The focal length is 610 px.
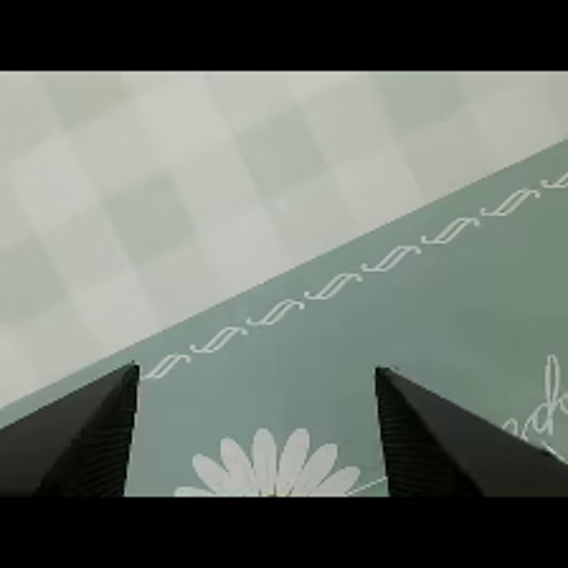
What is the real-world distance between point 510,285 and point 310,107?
14.8 centimetres

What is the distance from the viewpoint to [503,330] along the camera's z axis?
0.343m

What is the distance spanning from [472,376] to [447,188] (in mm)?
107

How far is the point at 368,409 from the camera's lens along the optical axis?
0.348 metres

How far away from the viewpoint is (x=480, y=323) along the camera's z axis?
0.343 meters

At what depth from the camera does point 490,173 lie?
330mm

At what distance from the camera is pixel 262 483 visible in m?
0.355

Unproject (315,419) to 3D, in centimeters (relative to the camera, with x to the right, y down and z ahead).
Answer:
(2.9, 7.2, 34.9)

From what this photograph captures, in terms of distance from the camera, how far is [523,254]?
33.7 cm

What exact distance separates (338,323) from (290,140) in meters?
0.103

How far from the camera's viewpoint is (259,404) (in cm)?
34.8

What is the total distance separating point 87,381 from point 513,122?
0.274m

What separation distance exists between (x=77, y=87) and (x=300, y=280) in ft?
0.513

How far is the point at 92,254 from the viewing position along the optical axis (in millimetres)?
334

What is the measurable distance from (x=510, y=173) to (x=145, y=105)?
199 mm

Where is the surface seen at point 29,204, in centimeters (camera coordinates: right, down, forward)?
(-12.7, -4.8, 32.9)

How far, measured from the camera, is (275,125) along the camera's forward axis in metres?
0.324

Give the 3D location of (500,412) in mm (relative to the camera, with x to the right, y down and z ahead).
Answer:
(135, 68, 349)
